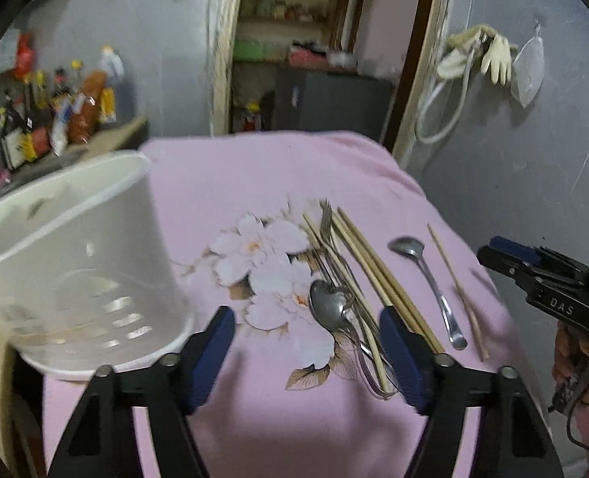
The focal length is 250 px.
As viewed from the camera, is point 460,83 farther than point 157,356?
Yes

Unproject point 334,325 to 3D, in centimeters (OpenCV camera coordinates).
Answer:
(3.2, 6.8, 18.4)

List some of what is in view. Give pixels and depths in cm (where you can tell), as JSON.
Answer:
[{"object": "soup spoon", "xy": [428, 277], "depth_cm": 23.2}, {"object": "white holder cup", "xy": [82, 265]}, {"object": "single chopstick", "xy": [456, 285], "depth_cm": 22.6}, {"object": "metal spoon", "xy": [328, 305], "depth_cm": 19.4}, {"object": "pink floral cloth", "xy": [263, 176], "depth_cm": 33.9}]

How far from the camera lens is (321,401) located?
0.137 meters

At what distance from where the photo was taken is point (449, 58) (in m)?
0.542

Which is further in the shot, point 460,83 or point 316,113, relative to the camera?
point 316,113

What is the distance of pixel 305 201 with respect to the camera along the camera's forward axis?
31.0cm

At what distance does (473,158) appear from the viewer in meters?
0.679

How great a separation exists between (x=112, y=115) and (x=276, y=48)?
1581 millimetres

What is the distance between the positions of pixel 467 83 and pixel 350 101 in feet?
1.935

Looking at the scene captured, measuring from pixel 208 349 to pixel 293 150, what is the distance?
381mm

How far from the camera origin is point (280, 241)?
0.248 meters

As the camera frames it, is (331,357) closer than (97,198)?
No

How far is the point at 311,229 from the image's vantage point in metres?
0.272

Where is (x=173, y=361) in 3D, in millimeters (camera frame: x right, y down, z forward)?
(-43, 42, 71)

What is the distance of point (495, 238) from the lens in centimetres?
19.2

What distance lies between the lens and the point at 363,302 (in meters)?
0.204

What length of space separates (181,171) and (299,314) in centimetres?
27.4
